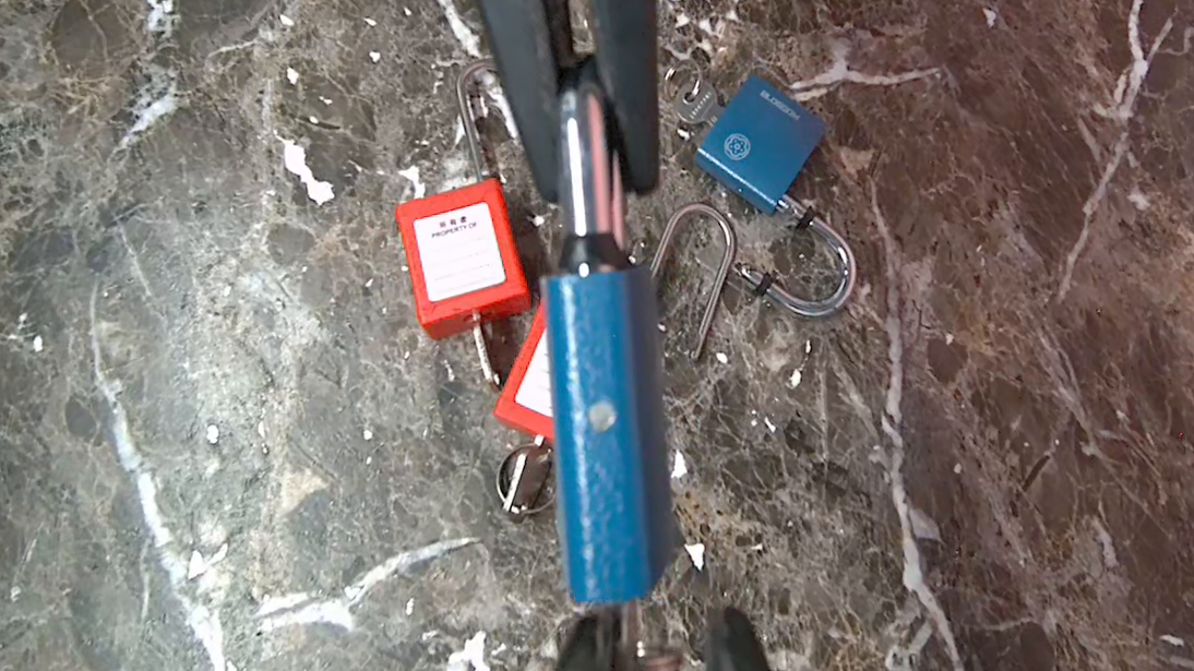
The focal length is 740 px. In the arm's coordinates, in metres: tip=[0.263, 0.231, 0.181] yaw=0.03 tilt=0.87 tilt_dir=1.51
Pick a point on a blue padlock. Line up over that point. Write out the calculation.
Blue padlock: at (606, 428)
Where the gripper would land: (592, 593)
Gap right in the picture ≈ -0.006 m
Gap up in the picture ≈ 0.022 m
Picture right, in the arm's axes = (cos(yaw), sin(yaw)) = (cos(0.03), sin(0.03)) = (1.000, 0.030)
Picture up, in the arm's axes = (-sin(yaw), cos(yaw)) = (-0.030, 1.000)
Move = gap right × picture right + gap up × picture up = -0.006 × (1.000, 0.030) + 0.022 × (-0.030, 1.000) = (-0.007, 0.022) m
Target = tip + move = (0.263, 0.231) + (-0.007, 0.022) = (0.256, 0.253) m
Length of the move = √((-0.007)² + 0.022²) = 0.023 m
Lined up before moving (within 0.02 m)? 0.023 ≥ 0.02, so no
